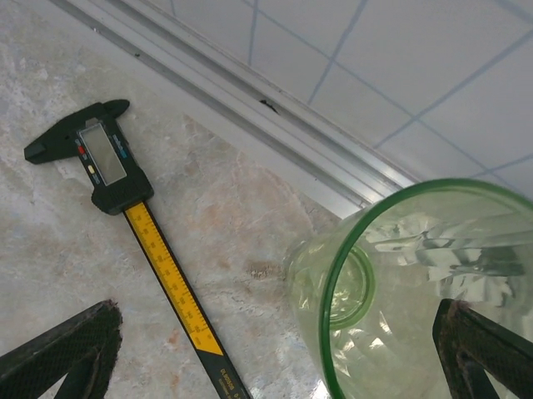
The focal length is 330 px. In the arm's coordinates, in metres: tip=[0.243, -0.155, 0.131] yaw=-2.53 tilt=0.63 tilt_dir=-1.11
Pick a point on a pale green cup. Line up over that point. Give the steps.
Pale green cup: pixel (408, 291)
Going straight down, the gripper lands at: (255, 283)
Error right in the picture: about 0.109 m
Error up in the picture: about -0.007 m
Picture right, in the arm's axes = (cos(yaw), sin(yaw)) = (cos(-2.53), sin(-2.53)) = (-0.819, -0.574)
Picture up, in the arm's axes = (-sin(yaw), cos(yaw)) = (0.574, -0.819)
Move = error right * picture right + error up * picture up = 0.109 * (-0.819, -0.574) + (-0.007) * (0.574, -0.819) = (-0.093, -0.057) m
Goal = tip + move = (0.243, -0.155) + (-0.093, -0.057) = (0.150, -0.212) m
Distance to move = sqrt((-0.093)^2 + (-0.057)^2) = 0.109 m
Already lined up (within 0.02 m)? 0.109 >= 0.02, so no
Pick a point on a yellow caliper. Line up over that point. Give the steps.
Yellow caliper: pixel (158, 249)
Going straight down, the gripper lands at: (255, 283)
Error right in the picture: about -0.062 m
Error up in the picture: about 0.021 m
Picture right, in the arm's axes = (cos(yaw), sin(yaw)) = (cos(-2.53), sin(-2.53)) = (-0.819, -0.574)
Picture up, in the arm's axes = (-sin(yaw), cos(yaw)) = (0.574, -0.819)
Move = error right * picture right + error up * picture up = -0.062 * (-0.819, -0.574) + 0.021 * (0.574, -0.819) = (0.063, 0.018) m
Goal = tip + move = (0.243, -0.155) + (0.063, 0.018) = (0.306, -0.137) m
Distance to move = sqrt(0.063^2 + 0.018^2) = 0.066 m
Already lined up (within 0.02 m)? 0.066 >= 0.02, so no
